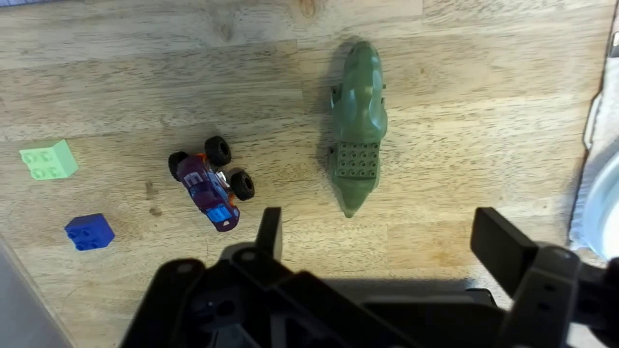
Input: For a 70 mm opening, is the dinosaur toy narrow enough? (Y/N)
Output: Y
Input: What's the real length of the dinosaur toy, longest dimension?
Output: 142 mm
